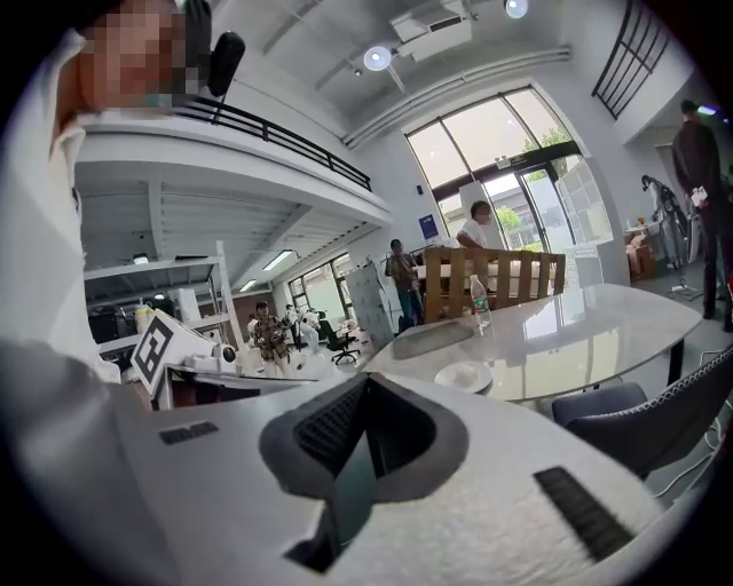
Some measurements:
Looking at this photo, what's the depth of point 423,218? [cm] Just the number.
334.2
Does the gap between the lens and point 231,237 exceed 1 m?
Yes.
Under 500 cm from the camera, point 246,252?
Yes.
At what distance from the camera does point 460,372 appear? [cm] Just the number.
40.6
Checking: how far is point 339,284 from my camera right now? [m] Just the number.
4.977
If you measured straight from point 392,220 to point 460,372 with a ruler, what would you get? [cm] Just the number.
371.9
